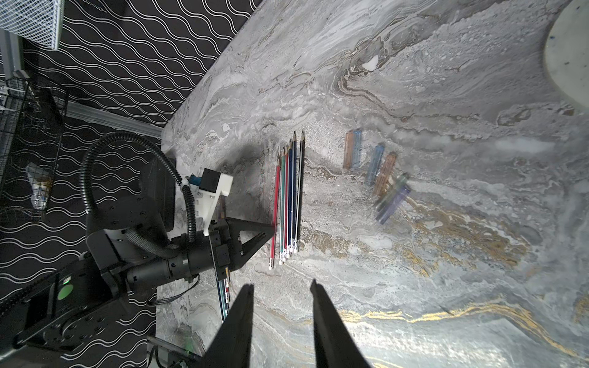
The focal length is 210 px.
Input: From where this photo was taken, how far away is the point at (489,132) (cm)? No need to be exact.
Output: 19 cm.
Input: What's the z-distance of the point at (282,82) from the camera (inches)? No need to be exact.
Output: 16 in.
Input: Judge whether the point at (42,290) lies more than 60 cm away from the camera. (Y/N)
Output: N.
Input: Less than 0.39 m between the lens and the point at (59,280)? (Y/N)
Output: Y.
